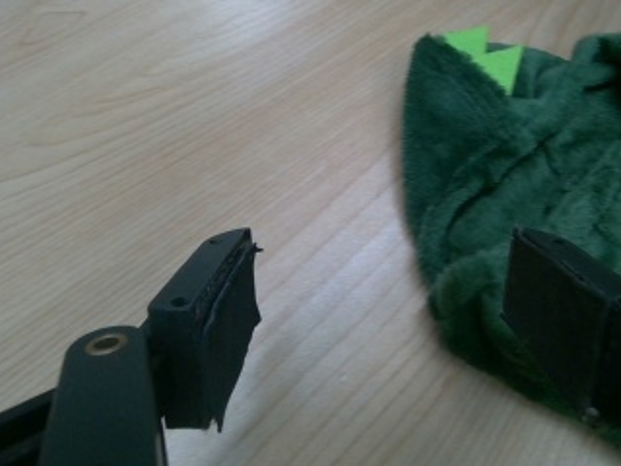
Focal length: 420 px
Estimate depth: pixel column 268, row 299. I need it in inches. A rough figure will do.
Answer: 6 inches
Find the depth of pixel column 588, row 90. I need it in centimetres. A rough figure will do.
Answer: 18 centimetres
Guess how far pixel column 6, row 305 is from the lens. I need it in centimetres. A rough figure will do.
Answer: 15 centimetres
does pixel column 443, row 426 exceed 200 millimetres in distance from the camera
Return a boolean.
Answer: false
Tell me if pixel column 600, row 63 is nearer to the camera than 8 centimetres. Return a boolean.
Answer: false
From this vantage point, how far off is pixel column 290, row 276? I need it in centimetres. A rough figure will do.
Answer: 15 centimetres
